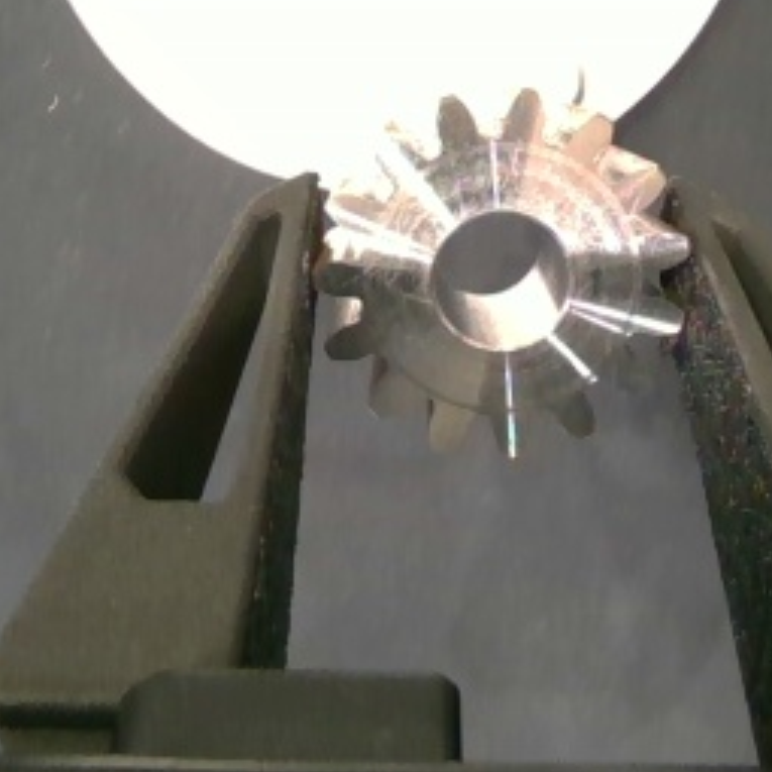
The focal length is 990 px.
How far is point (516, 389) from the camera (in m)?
0.11
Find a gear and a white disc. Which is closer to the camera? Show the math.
Gear: pixel (543, 289), depth ≈ 10.9 cm
White disc: pixel (289, 34), depth ≈ 18.6 cm
Depths: 10.9 < 18.6
Closer: gear
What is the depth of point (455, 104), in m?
0.10
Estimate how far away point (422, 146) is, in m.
0.10
